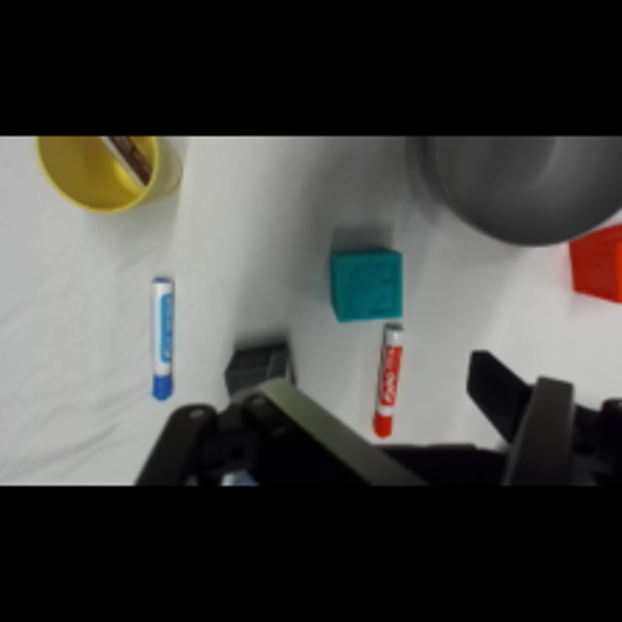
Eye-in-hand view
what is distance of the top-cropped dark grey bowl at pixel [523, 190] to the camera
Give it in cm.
Roughly 31.1 cm.

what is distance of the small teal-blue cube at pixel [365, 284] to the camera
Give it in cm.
Roughly 28.4 cm.

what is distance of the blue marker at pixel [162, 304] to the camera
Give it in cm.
Roughly 31.8 cm.

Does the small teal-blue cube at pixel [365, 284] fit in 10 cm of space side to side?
Yes

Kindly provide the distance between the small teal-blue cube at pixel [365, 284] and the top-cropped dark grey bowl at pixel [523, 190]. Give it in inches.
Estimated: 7.0 in.

